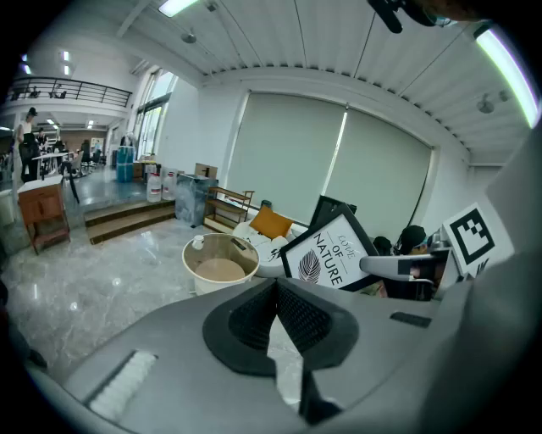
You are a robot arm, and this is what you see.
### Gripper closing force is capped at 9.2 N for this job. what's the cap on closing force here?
9.2 N

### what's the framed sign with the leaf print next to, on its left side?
It's next to a white seat with an orange cushion on it.

### Does the bucket @ (218, 258) or the spot at (290, 227) sit farther from the camera? Answer in a sentence.
The spot at (290, 227) is deeper.

### I need to know: is the spot at (246, 205) over 5.4 m from the camera? (Y/N)
N

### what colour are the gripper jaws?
The gripper jaws are black.

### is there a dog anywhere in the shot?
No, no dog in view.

